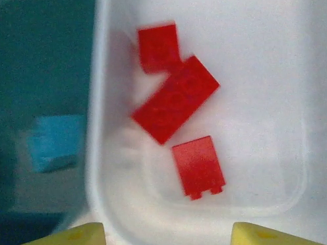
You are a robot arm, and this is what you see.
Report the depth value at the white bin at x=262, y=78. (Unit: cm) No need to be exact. 21
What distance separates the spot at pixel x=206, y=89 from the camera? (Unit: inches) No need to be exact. 8
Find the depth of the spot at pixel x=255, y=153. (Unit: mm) 199
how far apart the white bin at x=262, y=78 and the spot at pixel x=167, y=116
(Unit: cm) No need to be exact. 9
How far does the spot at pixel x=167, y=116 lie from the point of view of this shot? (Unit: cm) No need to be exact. 19
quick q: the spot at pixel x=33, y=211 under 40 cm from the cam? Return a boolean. true
